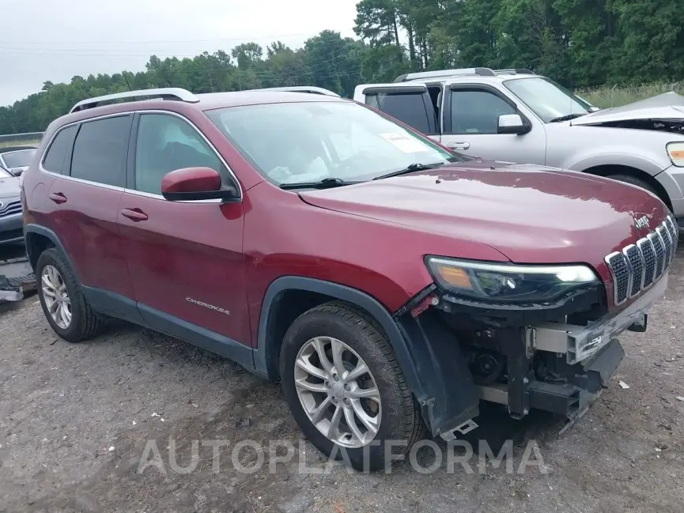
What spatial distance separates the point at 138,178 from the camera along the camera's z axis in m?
3.93

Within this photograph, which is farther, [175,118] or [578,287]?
[175,118]

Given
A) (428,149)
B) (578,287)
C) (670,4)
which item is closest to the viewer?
(578,287)

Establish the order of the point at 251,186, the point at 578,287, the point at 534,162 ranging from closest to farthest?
the point at 578,287
the point at 251,186
the point at 534,162

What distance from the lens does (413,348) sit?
2.56m

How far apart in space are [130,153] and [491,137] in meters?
3.97

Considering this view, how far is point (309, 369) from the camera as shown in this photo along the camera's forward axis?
2.99 metres

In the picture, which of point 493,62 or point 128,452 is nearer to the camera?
point 128,452

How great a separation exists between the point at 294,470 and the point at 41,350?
3.03 metres

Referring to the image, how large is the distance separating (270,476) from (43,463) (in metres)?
1.32

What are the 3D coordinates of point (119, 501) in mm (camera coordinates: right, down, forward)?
(-1063, 1173, 2961)

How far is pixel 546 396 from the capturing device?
2550 mm

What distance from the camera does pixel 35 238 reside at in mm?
5135

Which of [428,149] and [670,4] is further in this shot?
[670,4]

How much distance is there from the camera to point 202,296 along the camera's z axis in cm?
348

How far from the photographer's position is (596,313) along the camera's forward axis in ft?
8.23

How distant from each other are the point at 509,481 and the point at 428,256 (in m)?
1.15

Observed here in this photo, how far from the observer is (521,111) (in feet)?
21.2

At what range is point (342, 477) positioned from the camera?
2.94 m

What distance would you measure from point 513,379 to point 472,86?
4957mm

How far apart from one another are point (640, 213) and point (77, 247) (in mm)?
3662

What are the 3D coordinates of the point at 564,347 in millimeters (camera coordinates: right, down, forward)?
(871, 357, 2425)

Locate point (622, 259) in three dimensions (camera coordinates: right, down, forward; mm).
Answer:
(1142, 13, 2517)
